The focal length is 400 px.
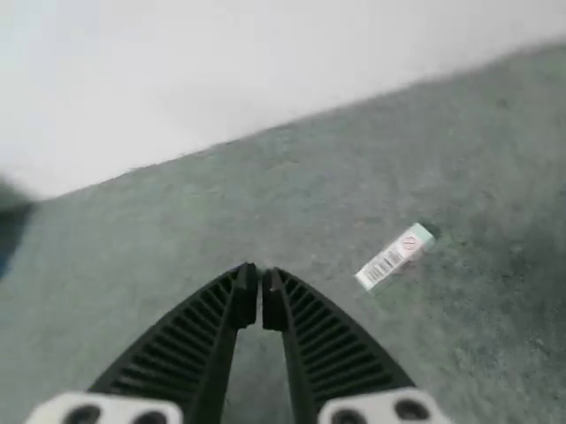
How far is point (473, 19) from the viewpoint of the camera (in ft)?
1.093

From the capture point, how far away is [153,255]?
1.404ft

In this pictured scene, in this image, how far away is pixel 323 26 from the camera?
0.338 m

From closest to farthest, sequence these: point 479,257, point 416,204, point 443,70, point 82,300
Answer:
point 479,257 < point 416,204 < point 443,70 < point 82,300

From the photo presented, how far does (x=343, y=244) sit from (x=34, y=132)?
14.39 inches

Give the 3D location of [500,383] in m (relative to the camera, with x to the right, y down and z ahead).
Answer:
(0.124, 0.101, 0.237)

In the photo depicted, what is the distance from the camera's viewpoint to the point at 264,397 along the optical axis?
0.960 ft

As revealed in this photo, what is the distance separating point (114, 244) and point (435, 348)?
36.8 centimetres

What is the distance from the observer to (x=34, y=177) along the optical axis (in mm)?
506

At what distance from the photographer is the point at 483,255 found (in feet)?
0.927

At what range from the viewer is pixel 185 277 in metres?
0.391

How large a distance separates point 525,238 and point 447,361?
0.335ft

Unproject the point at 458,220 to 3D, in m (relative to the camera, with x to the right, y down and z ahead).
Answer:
(0.128, 0.006, 0.306)

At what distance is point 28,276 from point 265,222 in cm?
34.0

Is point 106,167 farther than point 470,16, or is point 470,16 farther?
point 106,167

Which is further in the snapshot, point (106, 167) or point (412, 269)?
point (106, 167)

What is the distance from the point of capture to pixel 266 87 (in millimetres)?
395

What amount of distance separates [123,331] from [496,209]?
0.347m

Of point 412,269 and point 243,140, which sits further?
point 243,140

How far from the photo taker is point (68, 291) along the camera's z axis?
1.493ft

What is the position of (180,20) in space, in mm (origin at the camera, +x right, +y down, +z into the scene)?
(-92, -160, 333)

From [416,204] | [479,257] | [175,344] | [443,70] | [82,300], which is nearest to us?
[175,344]

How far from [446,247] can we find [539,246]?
59 millimetres
